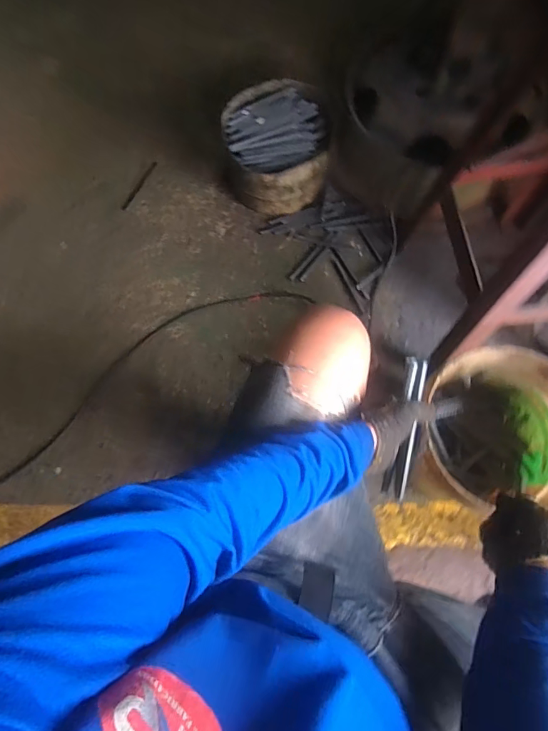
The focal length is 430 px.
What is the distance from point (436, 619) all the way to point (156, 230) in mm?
1128

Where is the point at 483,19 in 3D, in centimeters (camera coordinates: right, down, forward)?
(43.0, -71.1, 88.7)

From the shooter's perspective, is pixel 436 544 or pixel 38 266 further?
pixel 38 266

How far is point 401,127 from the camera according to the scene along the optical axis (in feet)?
3.50

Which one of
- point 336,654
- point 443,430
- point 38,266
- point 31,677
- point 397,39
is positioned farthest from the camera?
point 38,266

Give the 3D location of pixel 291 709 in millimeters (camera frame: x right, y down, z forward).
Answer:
(11, 213, 268)

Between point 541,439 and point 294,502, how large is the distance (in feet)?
2.25

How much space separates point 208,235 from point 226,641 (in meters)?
1.09

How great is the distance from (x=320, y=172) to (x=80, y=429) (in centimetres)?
91.4

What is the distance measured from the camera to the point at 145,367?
3.663 feet

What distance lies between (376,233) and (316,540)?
0.90 metres

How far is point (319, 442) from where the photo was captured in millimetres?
460

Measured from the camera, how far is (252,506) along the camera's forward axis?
38.2 centimetres

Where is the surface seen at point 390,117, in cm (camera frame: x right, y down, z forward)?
(29.4, -62.8, 109.2)

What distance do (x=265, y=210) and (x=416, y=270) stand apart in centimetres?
44.7

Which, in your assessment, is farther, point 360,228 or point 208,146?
point 208,146

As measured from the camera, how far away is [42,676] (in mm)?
195

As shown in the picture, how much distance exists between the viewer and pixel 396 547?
0.99 meters

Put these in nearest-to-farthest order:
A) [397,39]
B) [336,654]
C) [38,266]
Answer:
[336,654] < [397,39] < [38,266]

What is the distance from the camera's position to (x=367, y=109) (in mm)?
1148

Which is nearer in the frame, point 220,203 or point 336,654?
point 336,654

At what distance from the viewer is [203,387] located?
1073mm

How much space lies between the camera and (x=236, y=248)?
121.1cm
